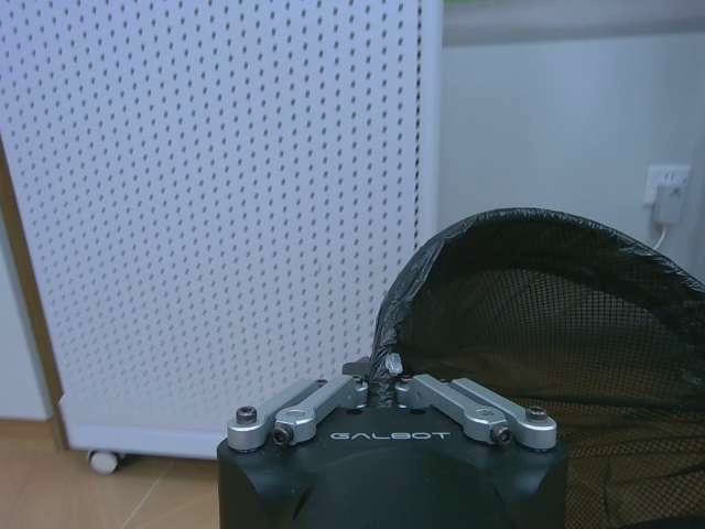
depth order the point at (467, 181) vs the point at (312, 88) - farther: the point at (467, 181)
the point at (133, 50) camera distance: 54 cm
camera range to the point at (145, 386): 68 cm
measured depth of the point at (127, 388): 68 cm
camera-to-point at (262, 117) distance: 55 cm
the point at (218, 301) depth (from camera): 62 cm
